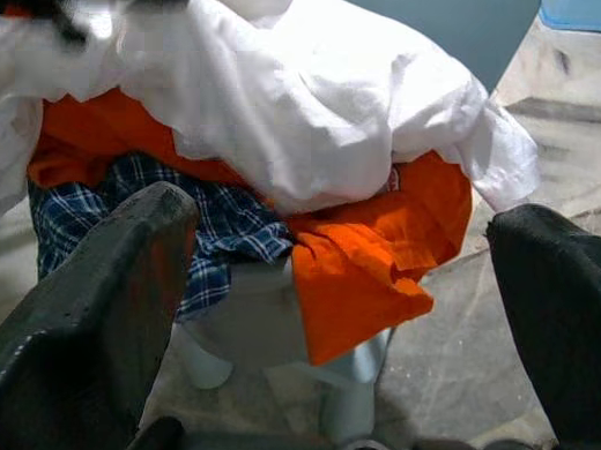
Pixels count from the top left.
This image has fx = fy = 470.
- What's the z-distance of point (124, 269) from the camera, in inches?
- The depth of point (124, 269) is 2.6 inches.
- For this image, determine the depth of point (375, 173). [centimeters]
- Point (375, 173) has a depth from the camera of 29.6 centimeters.
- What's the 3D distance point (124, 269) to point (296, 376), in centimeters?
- The distance of point (124, 269) from point (296, 376) is about 80.7 centimeters.
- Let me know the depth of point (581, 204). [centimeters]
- From the lens, point (581, 204) is about 101.4 centimeters away.
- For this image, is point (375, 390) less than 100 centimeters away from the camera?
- Yes.
